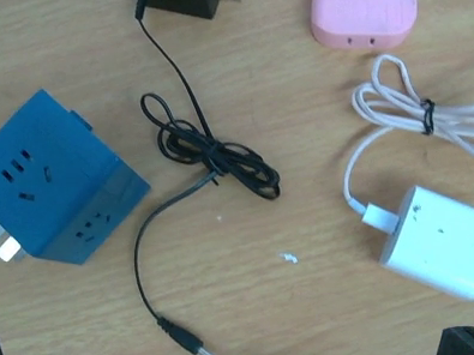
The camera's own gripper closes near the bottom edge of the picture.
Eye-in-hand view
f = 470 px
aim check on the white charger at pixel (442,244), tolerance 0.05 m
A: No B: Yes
A: No
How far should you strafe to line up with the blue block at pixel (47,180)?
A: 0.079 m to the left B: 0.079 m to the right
A: 0.079 m to the left
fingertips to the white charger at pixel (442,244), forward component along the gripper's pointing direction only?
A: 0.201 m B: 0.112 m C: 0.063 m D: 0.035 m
B: 0.112 m
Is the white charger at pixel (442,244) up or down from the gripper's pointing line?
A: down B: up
A: down
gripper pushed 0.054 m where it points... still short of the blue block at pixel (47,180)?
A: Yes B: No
A: Yes
